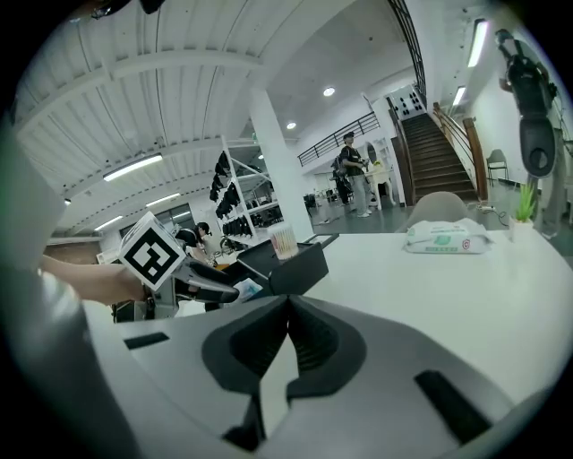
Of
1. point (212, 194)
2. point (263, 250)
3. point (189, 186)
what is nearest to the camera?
point (263, 250)

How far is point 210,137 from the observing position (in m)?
2.402

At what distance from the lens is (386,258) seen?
0.272 metres

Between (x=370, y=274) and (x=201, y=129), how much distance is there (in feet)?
10.941

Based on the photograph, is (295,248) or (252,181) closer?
(295,248)

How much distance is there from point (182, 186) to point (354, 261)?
526.1 cm

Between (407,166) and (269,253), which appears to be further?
(407,166)

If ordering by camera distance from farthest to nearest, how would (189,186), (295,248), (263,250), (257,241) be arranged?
(189,186) → (257,241) → (263,250) → (295,248)

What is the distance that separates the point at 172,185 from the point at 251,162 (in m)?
3.445

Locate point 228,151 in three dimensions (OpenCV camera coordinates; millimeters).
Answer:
(-741, -953, 1425)

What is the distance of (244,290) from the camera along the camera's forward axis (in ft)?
0.916

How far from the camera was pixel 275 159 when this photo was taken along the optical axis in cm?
156.6

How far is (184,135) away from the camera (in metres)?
1.941

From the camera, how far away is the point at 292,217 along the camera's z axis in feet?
5.538

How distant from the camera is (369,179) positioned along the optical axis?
8.651ft

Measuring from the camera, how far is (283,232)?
0.935 ft

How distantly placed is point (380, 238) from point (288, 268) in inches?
12.10

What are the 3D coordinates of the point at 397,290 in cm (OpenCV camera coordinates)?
(18.1, 10.2, 18.2)

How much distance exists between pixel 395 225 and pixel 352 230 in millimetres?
697

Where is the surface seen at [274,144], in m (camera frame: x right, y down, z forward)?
(-0.194, -1.070, 1.536)

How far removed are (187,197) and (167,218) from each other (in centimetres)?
99.9

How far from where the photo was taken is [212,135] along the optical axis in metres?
2.370

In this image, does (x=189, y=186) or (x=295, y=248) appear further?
(x=189, y=186)
